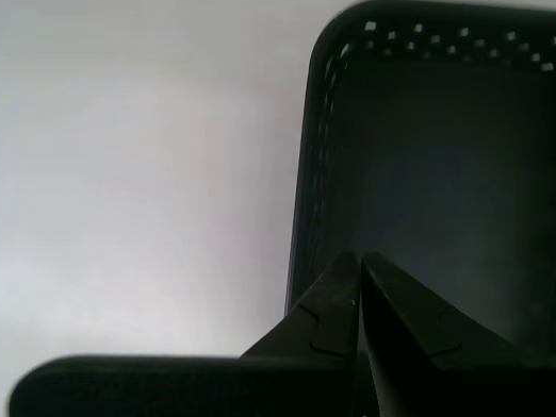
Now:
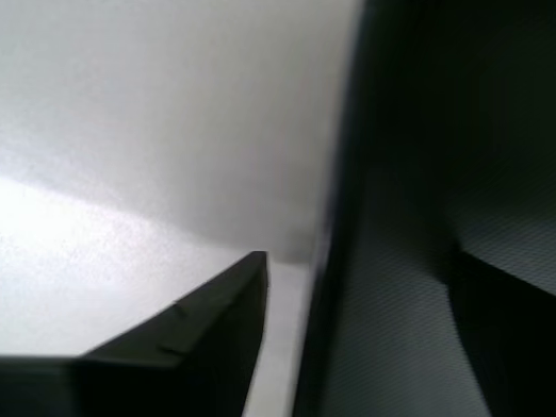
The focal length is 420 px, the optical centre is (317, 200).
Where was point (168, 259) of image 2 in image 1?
[225, 206]
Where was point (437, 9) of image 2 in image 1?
[351, 71]
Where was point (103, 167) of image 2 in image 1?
[193, 158]
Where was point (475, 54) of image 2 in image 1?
[371, 89]
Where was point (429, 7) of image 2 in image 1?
[348, 71]
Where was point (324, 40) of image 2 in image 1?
[301, 89]
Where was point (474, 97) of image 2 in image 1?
[373, 108]
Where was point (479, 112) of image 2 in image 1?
[377, 115]
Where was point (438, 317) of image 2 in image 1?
[372, 226]
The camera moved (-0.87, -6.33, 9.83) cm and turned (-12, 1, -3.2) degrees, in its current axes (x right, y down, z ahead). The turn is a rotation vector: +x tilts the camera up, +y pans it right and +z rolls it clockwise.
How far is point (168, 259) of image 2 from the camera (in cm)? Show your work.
Same point in image 1: (225, 206)
Lens distortion: small
Without the rotation = (225, 206) rotated by (12, -1, 3.2) degrees = (218, 111)
Shift in y = 111 - 259 = -148 px
Pixels from centre = 111 - 200 = -89 px
Depth = (focal length * move down - pixels from centre * move ahead) / shift = (420 * (-6.33) - (-89) * 9.83) / (-148) = (-2658.6 - (-874.87)) / (-148) = -1783.73 / (-148) = 12.1 cm
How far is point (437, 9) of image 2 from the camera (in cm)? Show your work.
Same point in image 1: (351, 71)
Lens distortion: small
Without the rotation = (351, 71) rotated by (12, -1, 3.2) degrees = (357, -31)
Shift in x = 357 - 437 = -80 px
Pixels from centre = 357 - 317 = 40 px
Depth = (focal length * move right - pixels from centre * move ahead) / shift = (420 * (-0.87) - 40 * 9.83) / (-80) = (-365.4 - 393.2) / (-80) = -758.6 / (-80) = 9.5 cm
